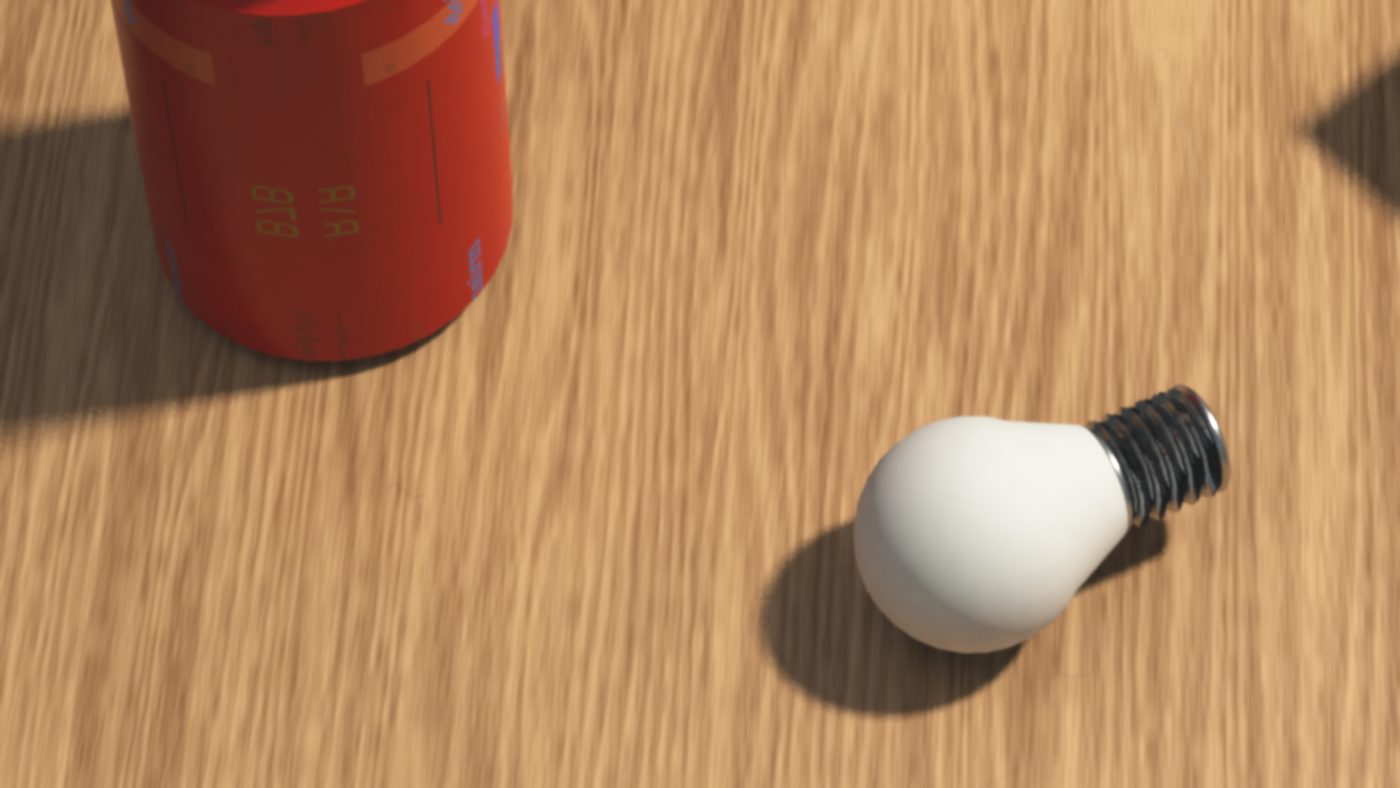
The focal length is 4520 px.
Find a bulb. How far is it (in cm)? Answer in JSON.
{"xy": [1022, 513], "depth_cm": 94.4}
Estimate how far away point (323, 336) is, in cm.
100.7
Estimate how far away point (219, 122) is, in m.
0.945
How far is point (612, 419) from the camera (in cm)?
101.3
